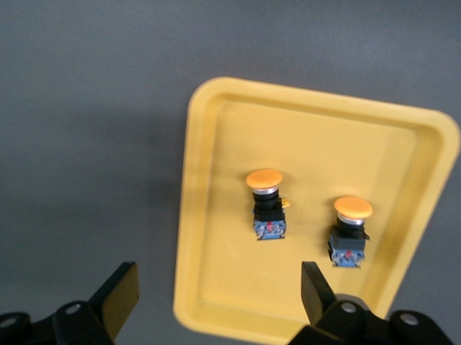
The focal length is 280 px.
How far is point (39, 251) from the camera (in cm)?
39.9
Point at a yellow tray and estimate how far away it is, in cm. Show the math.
Location: (189, 215)
Opposite edges: (180, 199), (419, 238)
Apparent size = √((419 - 180)² + (238 - 199)²) = 242 px
Physical size ≈ 26.9 cm
Depth = focal length × physical size / apparent size = 280 × 26.9 / 242 = 31.1 cm
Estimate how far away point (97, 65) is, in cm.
30.3
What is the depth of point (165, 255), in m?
0.38
